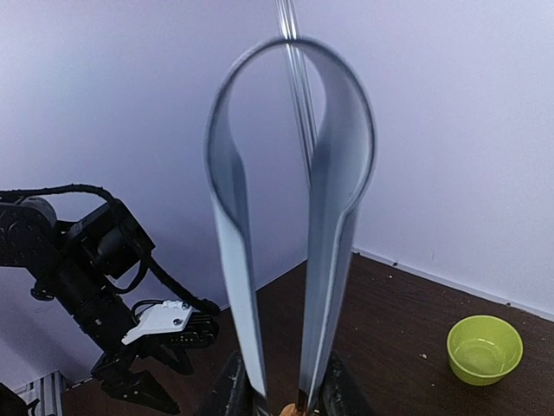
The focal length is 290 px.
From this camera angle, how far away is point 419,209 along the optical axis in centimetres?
53.3

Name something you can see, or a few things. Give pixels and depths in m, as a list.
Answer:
- green bowl (485, 347): 0.328 m

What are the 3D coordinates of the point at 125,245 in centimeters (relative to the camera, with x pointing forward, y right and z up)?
(25.7, -15.1, -3.9)

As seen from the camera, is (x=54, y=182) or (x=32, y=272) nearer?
(x=32, y=272)

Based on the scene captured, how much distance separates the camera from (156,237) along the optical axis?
513 mm

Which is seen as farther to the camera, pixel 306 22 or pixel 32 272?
pixel 306 22

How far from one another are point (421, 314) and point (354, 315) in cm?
12.0

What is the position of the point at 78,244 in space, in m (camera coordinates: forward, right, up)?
(0.238, -0.198, -0.038)

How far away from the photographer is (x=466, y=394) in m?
0.282

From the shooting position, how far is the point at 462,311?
0.422m

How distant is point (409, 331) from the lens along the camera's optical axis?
0.421 meters

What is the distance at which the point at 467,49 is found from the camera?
1.151 feet

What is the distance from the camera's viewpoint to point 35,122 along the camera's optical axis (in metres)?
0.341

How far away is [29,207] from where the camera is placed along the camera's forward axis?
0.654 feet

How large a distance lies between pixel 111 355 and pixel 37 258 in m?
0.120

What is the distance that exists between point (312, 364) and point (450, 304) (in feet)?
1.661

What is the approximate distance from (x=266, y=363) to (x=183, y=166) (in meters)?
0.374

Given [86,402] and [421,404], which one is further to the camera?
[86,402]
